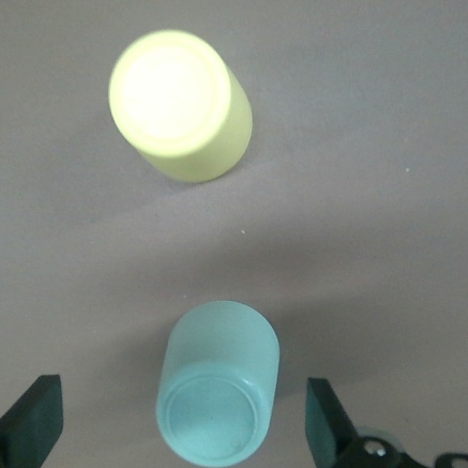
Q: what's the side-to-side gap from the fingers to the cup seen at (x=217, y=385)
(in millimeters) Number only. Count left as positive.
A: -12
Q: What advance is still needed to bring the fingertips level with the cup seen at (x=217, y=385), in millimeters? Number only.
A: 32
